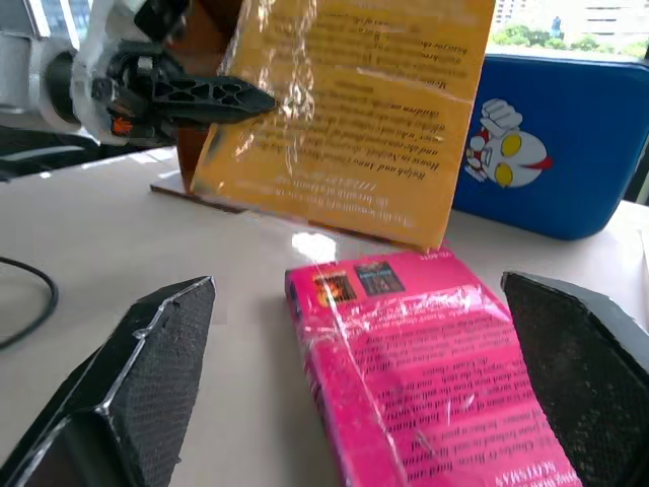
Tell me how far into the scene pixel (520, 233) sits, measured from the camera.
Roughly 17.2 inches.
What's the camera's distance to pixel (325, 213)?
The camera is 9.1 inches from pixel (325, 213).
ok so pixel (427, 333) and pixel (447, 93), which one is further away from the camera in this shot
Probably pixel (427, 333).
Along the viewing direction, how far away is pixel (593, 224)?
Roughly 16.4 inches from the viewpoint.
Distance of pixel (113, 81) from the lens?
Depth: 9.1 inches.
